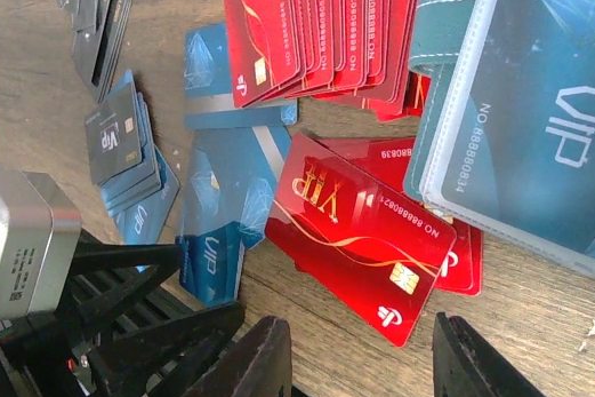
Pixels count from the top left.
To grab the blue card at <210, 108> from the side while staying clear of the red card at <370, 244>, approach from its right or left side, camera's view? left
If the blue card at <210, 108> and the red card at <370, 244> swapped places, which way would the blue card at <210, 108> have to move across the image, left or right? right
